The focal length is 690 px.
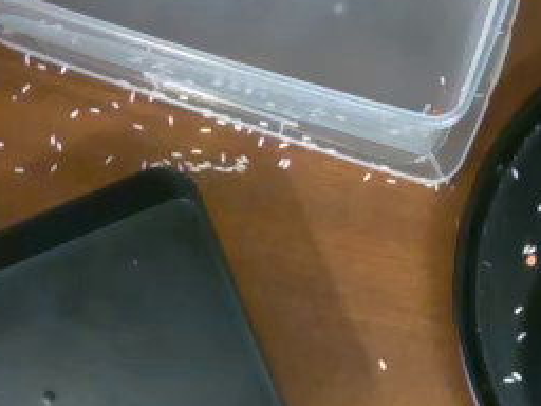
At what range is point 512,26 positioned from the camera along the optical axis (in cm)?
44.1

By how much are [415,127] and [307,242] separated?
0.120 metres

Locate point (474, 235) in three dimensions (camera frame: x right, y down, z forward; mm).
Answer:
(126, 20, 411)

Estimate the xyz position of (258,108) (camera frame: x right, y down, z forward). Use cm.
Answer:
(-0.5, -5.7, 42.8)

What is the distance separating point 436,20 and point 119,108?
213 mm

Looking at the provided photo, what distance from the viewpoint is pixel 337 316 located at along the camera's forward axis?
16.62 inches

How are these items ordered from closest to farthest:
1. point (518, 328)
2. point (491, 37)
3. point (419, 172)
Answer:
point (491, 37) < point (518, 328) < point (419, 172)

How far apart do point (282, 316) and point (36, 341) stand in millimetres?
145

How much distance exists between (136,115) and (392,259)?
0.187 m

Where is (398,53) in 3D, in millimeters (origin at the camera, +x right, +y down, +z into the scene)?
(85, -98, 448)

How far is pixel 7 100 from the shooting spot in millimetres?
480

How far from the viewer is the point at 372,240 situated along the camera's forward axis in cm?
42.9

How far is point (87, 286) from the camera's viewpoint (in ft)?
1.452

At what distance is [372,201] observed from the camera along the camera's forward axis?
1.423 ft

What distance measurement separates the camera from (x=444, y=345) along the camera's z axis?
40.8 centimetres

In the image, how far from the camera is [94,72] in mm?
473

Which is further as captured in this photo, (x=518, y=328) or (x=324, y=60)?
(x=324, y=60)

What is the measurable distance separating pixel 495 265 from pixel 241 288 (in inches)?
6.21

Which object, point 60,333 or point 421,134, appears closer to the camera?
point 421,134

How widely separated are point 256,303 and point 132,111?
0.148 m

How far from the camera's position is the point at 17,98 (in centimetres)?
47.9

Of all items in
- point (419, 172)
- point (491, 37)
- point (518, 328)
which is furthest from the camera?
point (419, 172)

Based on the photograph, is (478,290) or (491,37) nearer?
(491,37)
